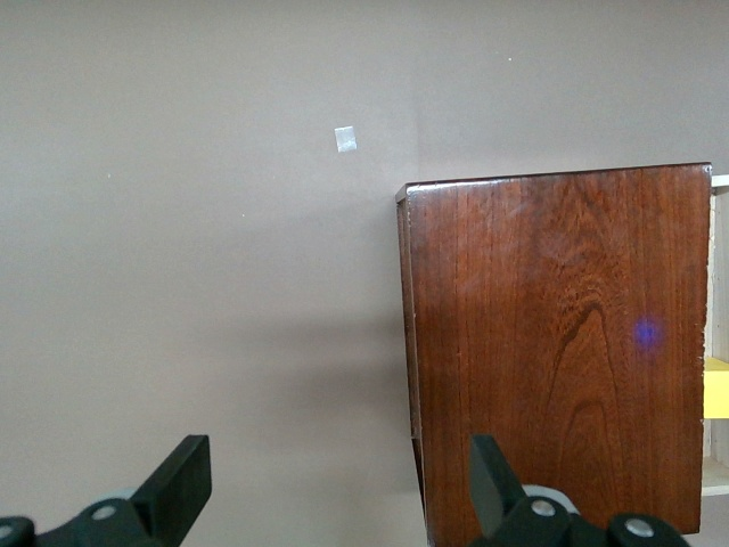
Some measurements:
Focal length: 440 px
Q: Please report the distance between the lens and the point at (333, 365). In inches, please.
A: It's roughly 23.8 inches from the lens.
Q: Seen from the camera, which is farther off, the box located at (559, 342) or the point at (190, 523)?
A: The box located at (559, 342) is deeper.
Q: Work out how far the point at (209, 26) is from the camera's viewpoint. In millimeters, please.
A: The depth is 544 millimeters.
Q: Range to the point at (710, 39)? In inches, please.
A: I'd say 21.4 inches.
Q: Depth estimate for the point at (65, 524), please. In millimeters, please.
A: Maybe 106 millimeters.
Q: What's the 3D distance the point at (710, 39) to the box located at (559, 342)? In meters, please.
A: About 0.463 meters apart.
